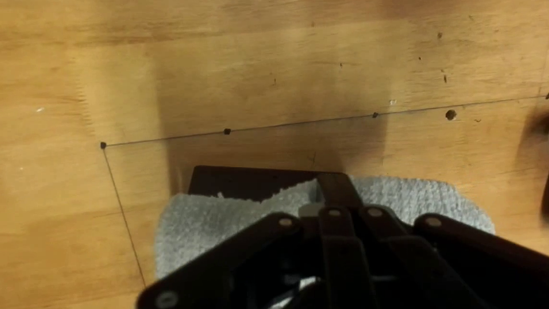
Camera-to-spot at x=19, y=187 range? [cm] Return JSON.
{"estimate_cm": 29.3}
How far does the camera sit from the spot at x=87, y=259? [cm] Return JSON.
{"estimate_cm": 32.4}
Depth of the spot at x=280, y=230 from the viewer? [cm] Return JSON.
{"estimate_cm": 11.5}
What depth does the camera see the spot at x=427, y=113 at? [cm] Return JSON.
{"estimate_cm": 31.0}
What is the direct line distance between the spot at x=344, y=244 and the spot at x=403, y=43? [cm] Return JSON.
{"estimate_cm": 23.3}
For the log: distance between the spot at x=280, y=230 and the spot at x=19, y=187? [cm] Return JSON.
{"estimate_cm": 27.9}
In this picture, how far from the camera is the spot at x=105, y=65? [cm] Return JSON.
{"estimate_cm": 26.6}
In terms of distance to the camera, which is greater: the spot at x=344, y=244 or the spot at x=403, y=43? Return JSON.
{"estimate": "spot at x=403, y=43"}
